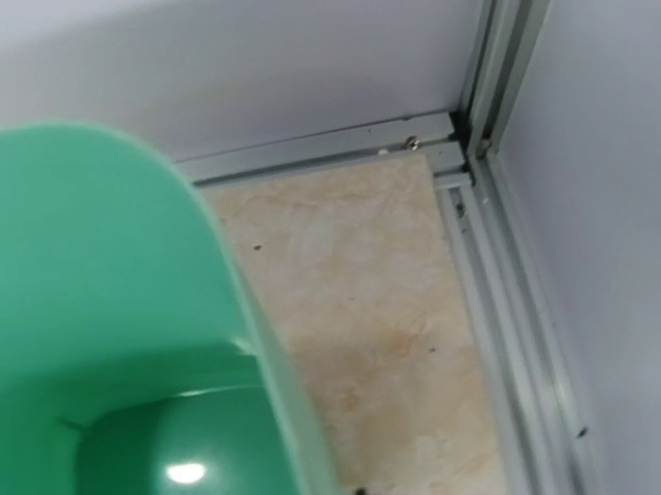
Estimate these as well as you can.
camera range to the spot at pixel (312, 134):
42 cm
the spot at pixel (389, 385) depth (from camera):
33 cm
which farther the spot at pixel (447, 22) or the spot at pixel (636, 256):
the spot at pixel (447, 22)
